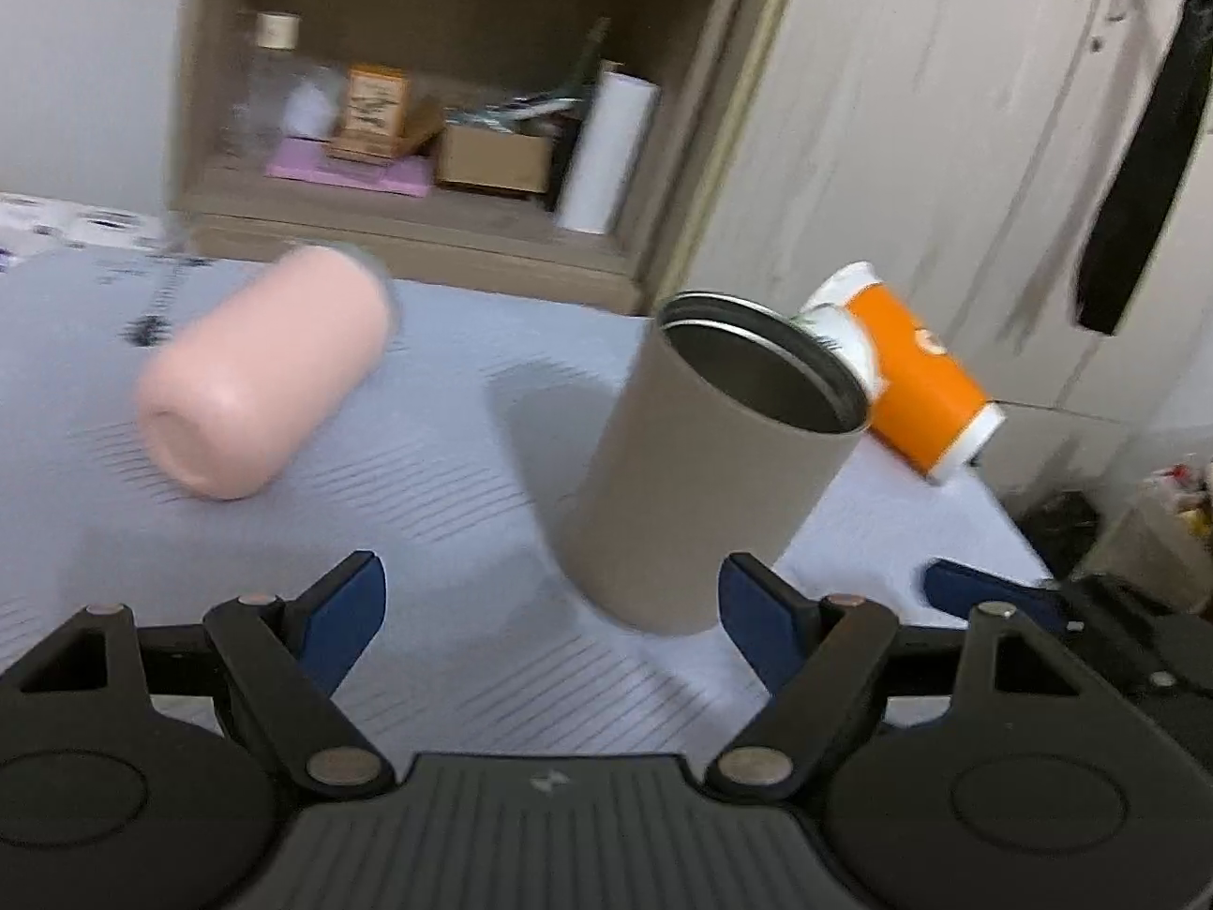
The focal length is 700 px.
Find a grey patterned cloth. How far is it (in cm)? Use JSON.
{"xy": [12, 504], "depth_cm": 19.5}
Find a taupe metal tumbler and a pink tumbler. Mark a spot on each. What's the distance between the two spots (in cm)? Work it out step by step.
Taupe metal tumbler: pixel (736, 420), depth: about 18.1 cm
Pink tumbler: pixel (252, 378), depth: about 21.6 cm
Offset in the image plane: about 14.7 cm
Depth offset = 21.6 - 18.1 = 3.5 cm
Straight-line distance = sqrt(offset in the image plane^2 + depth offset^2) = sqrt(14.7^2 + 3.5^2) = 15.1 cm
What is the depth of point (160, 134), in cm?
85.6
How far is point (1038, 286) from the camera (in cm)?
74.6
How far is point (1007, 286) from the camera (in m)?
0.739
